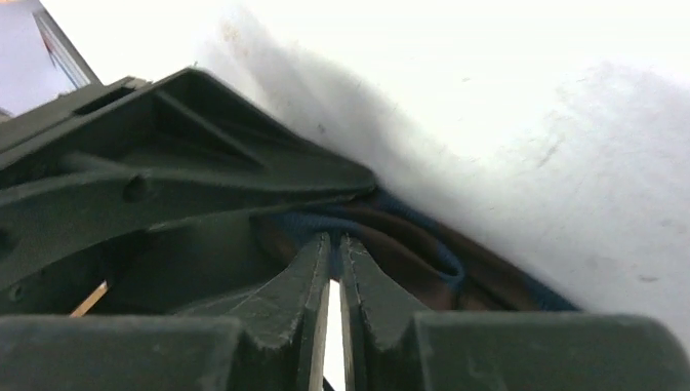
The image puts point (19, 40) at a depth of 617 mm.
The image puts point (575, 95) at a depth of 96 mm.
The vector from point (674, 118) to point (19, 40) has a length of 774 mm.
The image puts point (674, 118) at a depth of 83 mm.
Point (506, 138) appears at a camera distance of 114 mm.
